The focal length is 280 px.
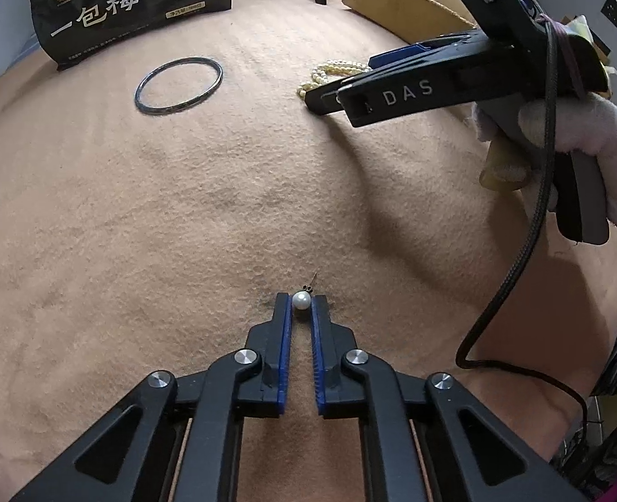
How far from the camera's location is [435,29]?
173 millimetres

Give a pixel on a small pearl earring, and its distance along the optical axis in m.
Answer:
[301, 301], 0.119 m

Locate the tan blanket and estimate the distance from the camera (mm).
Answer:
(163, 227), 126 mm

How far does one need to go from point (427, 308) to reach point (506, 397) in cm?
8.4

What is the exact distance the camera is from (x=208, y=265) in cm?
12.4

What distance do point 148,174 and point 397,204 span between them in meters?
0.142

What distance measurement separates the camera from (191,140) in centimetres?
14.6

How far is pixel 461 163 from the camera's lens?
0.534 feet

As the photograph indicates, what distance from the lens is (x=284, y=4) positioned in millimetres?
231

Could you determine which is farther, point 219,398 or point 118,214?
point 118,214

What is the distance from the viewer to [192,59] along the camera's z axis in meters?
0.176

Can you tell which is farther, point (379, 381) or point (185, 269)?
point (185, 269)

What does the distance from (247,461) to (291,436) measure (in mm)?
24

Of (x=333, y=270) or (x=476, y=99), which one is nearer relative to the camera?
(x=476, y=99)

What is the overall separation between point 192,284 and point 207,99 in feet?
0.412

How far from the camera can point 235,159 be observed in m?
0.144

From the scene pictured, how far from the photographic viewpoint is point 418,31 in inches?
7.58

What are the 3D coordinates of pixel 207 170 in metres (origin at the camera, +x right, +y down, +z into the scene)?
(-0.055, -0.044, 0.140)

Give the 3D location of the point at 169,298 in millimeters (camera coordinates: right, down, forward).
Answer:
(-64, 23, 116)
